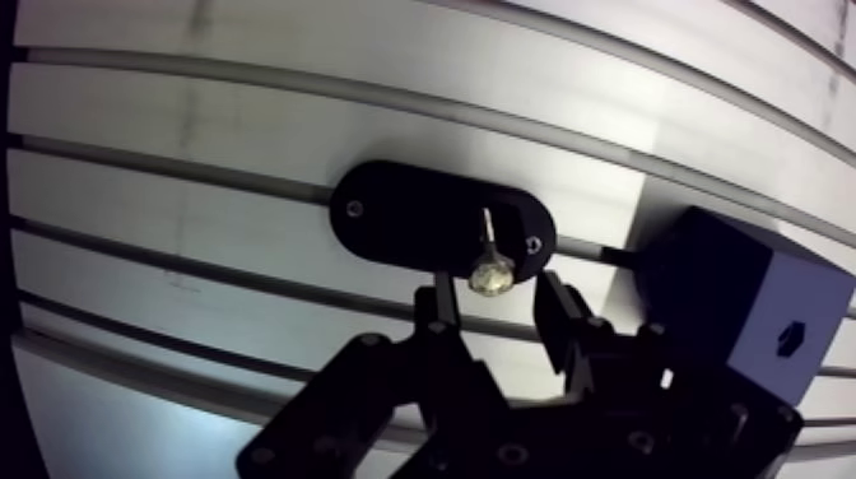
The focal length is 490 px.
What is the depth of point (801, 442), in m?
0.29
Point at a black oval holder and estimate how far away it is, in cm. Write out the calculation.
Pixel: (401, 218)
Edge pixels: (327, 200), (555, 244)
Size in pixels = √((555 - 327)² + (244 - 200)²) = 232 px
Actual size ≈ 10.5 cm
Depth = focal length · actual size / size in pixels = 490 · 10.5 / 232 = 22.2 cm
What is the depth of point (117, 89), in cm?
20.2
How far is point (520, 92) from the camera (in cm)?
20.6
